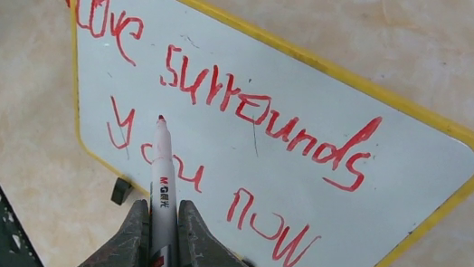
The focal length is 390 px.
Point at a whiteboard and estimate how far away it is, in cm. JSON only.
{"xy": [324, 169], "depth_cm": 25.5}
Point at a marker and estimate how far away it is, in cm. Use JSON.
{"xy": [161, 240], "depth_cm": 10.2}
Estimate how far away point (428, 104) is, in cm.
36.5
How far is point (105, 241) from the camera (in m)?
0.431
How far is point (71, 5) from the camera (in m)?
0.314
